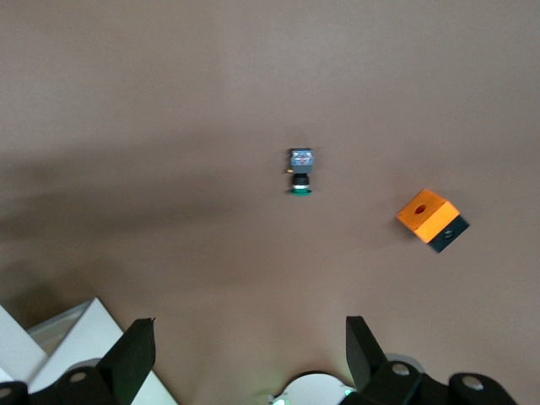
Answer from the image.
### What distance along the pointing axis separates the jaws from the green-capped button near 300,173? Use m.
0.389 metres.

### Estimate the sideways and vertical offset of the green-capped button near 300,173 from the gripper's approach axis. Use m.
0.063 metres to the right, 0.066 metres up.

